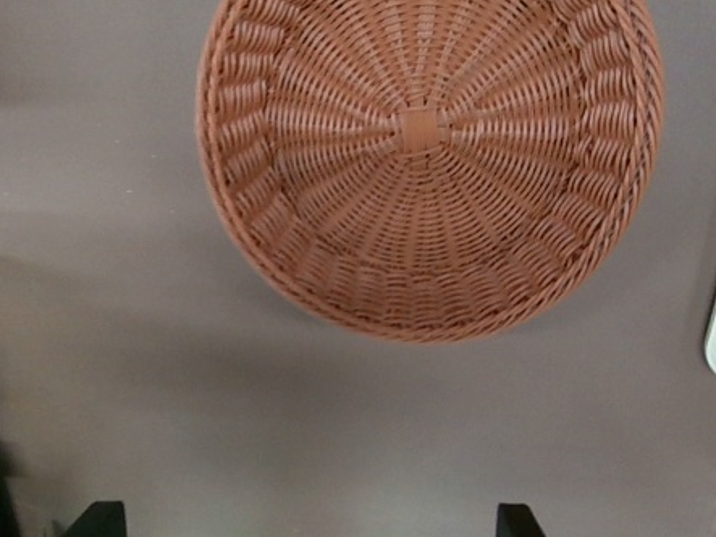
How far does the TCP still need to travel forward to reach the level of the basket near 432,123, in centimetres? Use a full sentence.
The remaining forward travel before the fingers are even with the basket near 432,123 is 29.5 cm.
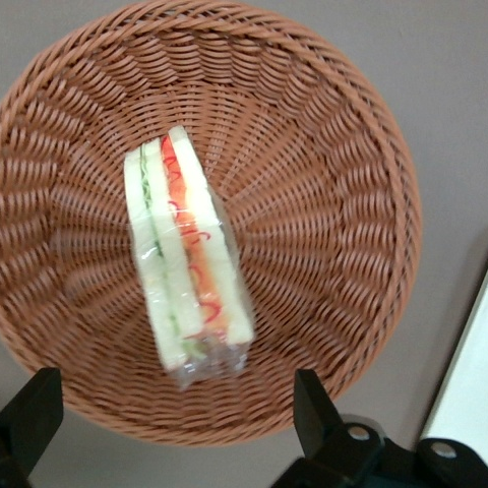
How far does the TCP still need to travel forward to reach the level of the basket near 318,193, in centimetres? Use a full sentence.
The remaining forward travel before the fingers are even with the basket near 318,193 is 13.4 cm.
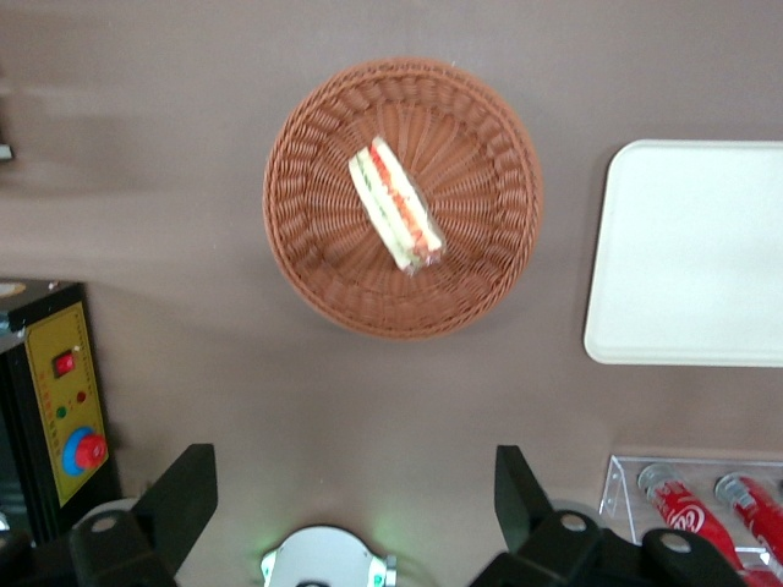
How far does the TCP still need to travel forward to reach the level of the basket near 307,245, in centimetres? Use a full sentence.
The remaining forward travel before the fingers are even with the basket near 307,245 is 39.7 cm.
